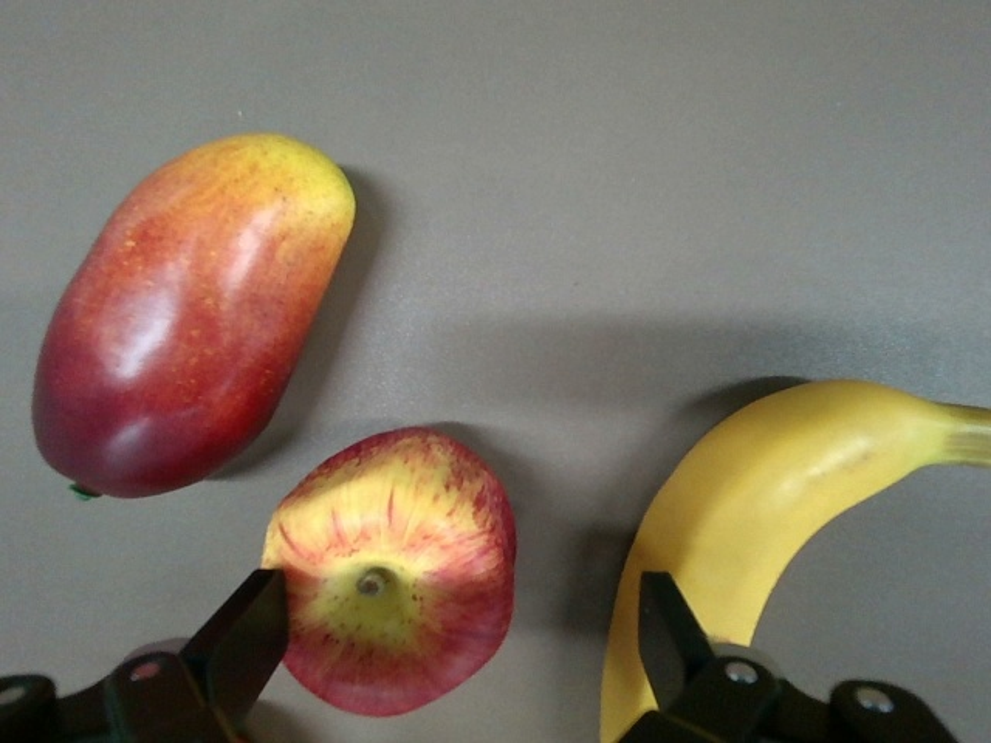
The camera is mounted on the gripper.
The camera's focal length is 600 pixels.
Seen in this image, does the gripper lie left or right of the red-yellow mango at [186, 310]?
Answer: right
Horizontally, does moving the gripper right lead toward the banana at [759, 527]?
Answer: yes
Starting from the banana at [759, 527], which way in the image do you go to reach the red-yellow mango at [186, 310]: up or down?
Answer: up
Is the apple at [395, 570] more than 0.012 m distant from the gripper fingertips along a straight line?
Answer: yes
